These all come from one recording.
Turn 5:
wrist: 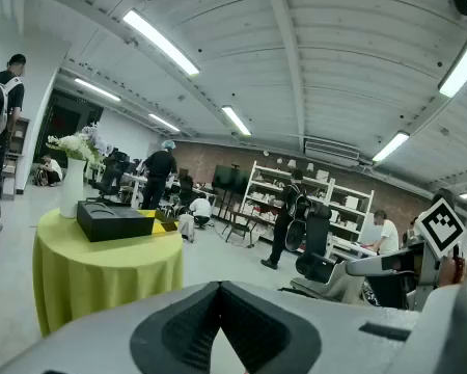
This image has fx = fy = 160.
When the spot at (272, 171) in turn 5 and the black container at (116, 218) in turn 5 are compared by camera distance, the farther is the spot at (272, 171) in turn 5.
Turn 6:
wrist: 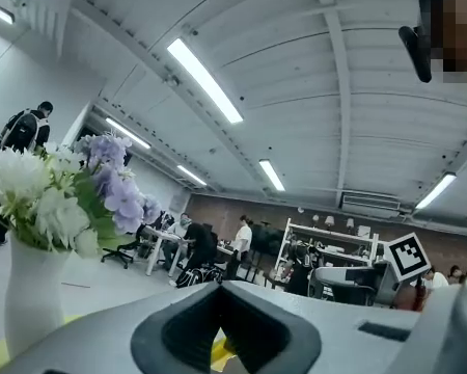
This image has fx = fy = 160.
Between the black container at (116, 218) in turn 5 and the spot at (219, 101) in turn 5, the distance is 12.1 feet.
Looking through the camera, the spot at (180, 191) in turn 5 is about 15.2 feet away.
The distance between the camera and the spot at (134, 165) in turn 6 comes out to 14.5 feet.
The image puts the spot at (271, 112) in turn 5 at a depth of 11.0 feet.
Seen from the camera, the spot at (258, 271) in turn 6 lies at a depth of 12.9 feet.
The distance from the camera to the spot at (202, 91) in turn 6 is 7.3 feet.
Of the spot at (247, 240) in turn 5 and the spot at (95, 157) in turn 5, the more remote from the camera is the spot at (247, 240) in turn 5.
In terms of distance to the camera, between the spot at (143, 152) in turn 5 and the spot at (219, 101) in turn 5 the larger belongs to the spot at (143, 152) in turn 5.
